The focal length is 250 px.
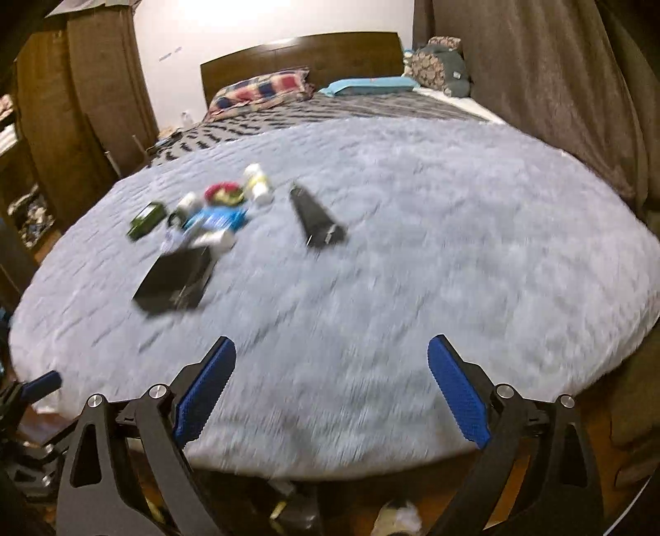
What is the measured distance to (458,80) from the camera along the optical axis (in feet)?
3.316

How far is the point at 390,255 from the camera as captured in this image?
20.6cm

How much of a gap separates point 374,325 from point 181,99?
220.0 centimetres

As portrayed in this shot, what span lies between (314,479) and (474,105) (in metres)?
1.391

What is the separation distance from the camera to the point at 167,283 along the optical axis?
0.192m

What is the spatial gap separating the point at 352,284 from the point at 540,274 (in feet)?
0.580

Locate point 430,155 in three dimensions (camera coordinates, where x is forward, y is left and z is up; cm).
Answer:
(37.8, -17.2, 19.8)

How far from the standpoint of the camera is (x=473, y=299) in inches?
6.62

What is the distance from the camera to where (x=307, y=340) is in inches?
6.52

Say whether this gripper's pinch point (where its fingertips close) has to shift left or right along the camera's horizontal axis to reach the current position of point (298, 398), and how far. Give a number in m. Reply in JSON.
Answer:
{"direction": "left", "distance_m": 0.021}

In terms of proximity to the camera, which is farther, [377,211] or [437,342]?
[377,211]

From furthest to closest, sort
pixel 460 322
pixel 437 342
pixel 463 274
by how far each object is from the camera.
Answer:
pixel 463 274
pixel 460 322
pixel 437 342

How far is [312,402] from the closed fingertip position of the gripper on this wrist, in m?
0.049

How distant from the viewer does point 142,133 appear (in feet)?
4.537

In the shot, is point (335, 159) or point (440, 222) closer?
point (440, 222)

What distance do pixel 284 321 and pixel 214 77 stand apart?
78.09 inches

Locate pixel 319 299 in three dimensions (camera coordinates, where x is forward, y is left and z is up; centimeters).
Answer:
(18.5, 0.7, -2.1)

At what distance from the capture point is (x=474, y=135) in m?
0.475

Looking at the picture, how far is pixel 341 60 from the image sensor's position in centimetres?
129.8

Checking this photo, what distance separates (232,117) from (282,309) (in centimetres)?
148.7

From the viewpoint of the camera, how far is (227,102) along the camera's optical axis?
1182mm

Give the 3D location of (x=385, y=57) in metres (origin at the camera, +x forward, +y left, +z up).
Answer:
(1.278, -0.394, 1.504)

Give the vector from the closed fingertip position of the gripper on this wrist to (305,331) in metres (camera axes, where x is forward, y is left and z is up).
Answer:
(0.041, 0.018, -0.004)

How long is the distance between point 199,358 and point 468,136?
64.8cm

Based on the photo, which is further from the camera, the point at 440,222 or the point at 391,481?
the point at 440,222

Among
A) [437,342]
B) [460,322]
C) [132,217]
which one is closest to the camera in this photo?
[437,342]

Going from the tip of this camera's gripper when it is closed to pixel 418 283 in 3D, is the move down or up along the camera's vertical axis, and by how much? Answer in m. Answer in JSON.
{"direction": "up", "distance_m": 0.028}
